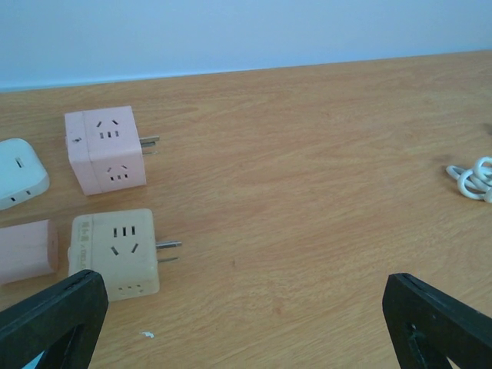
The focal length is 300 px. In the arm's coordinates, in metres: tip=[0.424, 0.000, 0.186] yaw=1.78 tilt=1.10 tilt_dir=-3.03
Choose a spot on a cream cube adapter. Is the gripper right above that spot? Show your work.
Cream cube adapter: at (113, 244)
Spot straight below the gripper: (206, 356)
Gap right in the image ~ -0.076 m
Gap up in the image ~ 0.062 m
Image right, in the arm's axes = (cos(yaw), sin(yaw)) = (cos(1.78), sin(1.78)) = (-0.208, 0.978)
Image up, in the arm's axes = (-sin(yaw), cos(yaw)) = (-0.978, -0.208)
Move = gap right * image right + gap up * image up = -0.076 * (-0.208, 0.978) + 0.062 * (-0.978, -0.208) = (-0.045, -0.087) m
Target = tip + move = (0.424, 0.000) + (-0.045, -0.087) = (0.379, -0.087) m
Distance to move = sqrt((-0.045)**2 + (-0.087)**2) = 0.098 m
Lined up (within 0.02 m)? 0.098 >= 0.02, so no
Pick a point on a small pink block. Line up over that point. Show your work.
Small pink block: at (28, 245)
Spot straight below the gripper: (206, 356)
Gap right in the image ~ -0.147 m
Gap up in the image ~ 0.067 m
Image right, in the arm's axes = (cos(yaw), sin(yaw)) = (cos(1.78), sin(1.78)) = (-0.208, 0.978)
Image up, in the arm's axes = (-sin(yaw), cos(yaw)) = (-0.978, -0.208)
Move = gap right * image right + gap up * image up = -0.147 * (-0.208, 0.978) + 0.067 * (-0.978, -0.208) = (-0.035, -0.158) m
Target = tip + move = (0.424, 0.000) + (-0.035, -0.158) = (0.389, -0.158) m
Distance to move = sqrt((-0.035)**2 + (-0.158)**2) = 0.162 m
Lined up before the move (within 0.02 m)? 0.162 >= 0.02, so no
